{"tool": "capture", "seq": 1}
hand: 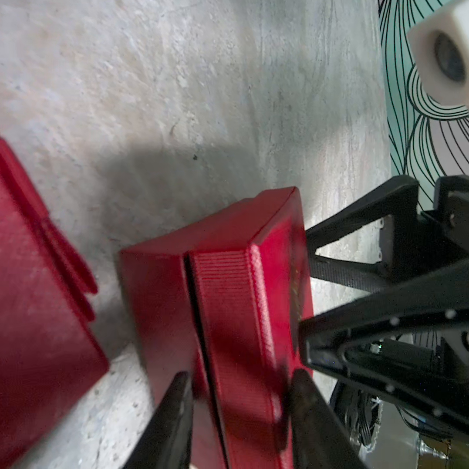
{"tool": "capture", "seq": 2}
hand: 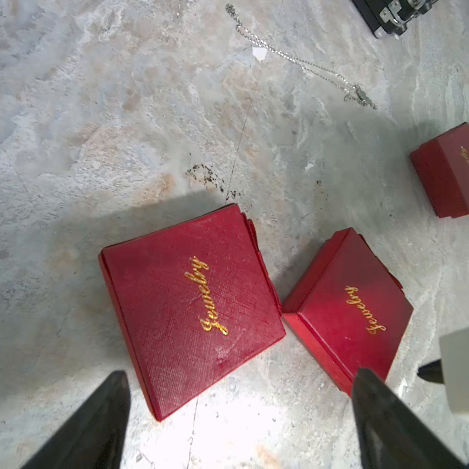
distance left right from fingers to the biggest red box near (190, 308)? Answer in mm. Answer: 28 millimeters left
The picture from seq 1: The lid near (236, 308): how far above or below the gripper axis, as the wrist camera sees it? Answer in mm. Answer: 31 millimeters up
